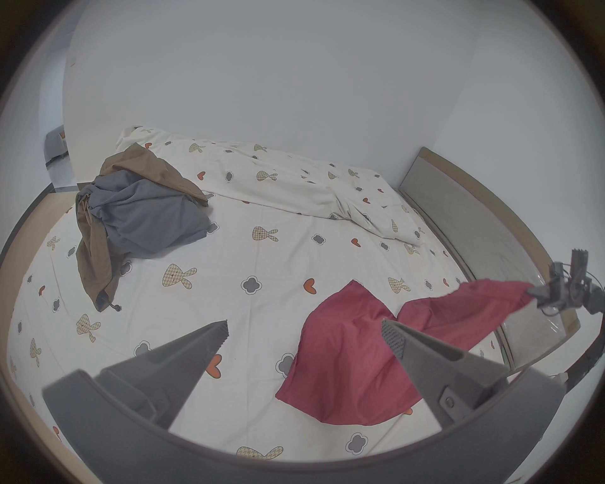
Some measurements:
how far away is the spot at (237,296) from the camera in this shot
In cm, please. Depth: 33.6 centimeters.
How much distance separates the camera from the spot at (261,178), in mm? 597 millimeters from the camera.
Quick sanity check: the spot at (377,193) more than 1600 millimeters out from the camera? no
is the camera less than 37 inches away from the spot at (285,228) yes
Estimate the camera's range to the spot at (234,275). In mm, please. The depth is 371 millimeters.
